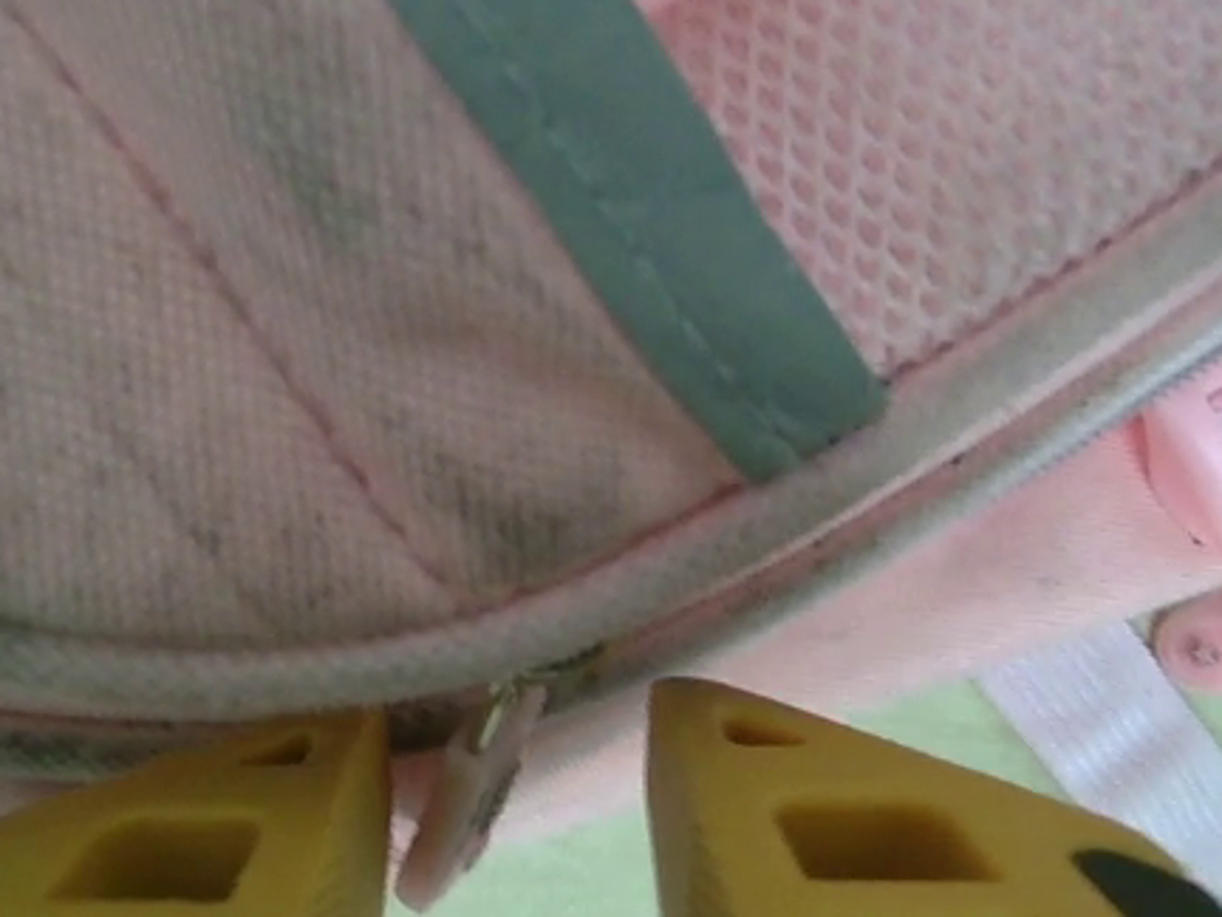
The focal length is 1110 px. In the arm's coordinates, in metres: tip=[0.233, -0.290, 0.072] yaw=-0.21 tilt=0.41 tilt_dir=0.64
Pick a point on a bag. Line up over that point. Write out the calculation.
Bag: at (646, 284)
Going straight down, the gripper lands at: (509, 735)
Offset right in the picture ≈ 0.004 m
Offset up in the picture ≈ 0.041 m
Picture right, in the arm's axes = (cos(yaw), sin(yaw)) = (cos(-0.21), sin(-0.21)) = (0.978, -0.208)
Picture up, in the arm's axes = (-sin(yaw), cos(yaw)) = (0.208, 0.978)
Move = offset right * picture right + offset up * picture up = 0.004 * (0.978, -0.208) + 0.041 * (0.208, 0.978) = (0.012, 0.039) m
Target = tip + move = (0.233, -0.290) + (0.012, 0.039) = (0.245, -0.251) m
Length of the move = sqrt(0.012^2 + 0.039^2) = 0.041 m
Lined up before moving (within 0.02 m)? 0.041 >= 0.02, so no
